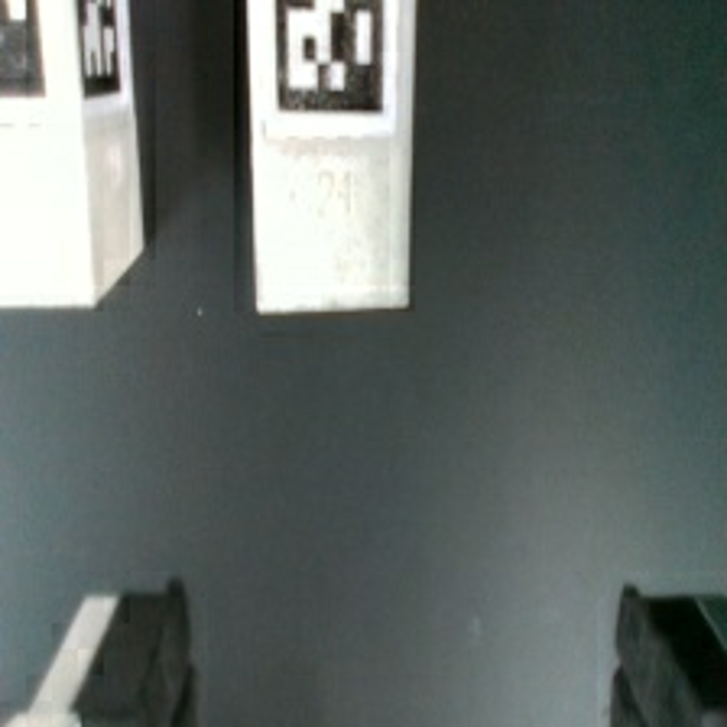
Q: Let me know the depth of point (287,410).
a) 5.1cm
b) 8.4cm
c) 23.1cm
d) 13.9cm
A: d
Q: Give an estimate of the distance between point (365,465) and point (228,514).
a) 2.0cm
b) 3.9cm
A: b
Q: How far is point (248,563) from me, looking through this camera?
a) 6.8cm
b) 14.6cm
A: b
Q: In this picture, how far from the camera is point (365,465)?
a) 14.5cm
b) 20.9cm
c) 6.9cm
d) 10.0cm
A: a
Q: If I'm looking through this camera, how far away is point (533,193)?
a) 27.8cm
b) 13.6cm
A: b
Q: How far from the camera would you say point (228,514) is?
a) 14.3cm
b) 27.9cm
A: a
Q: What distance separates point (404,511) from the camera?
a) 69.1cm
b) 32.0cm
c) 149.0cm
d) 14.9cm
A: d
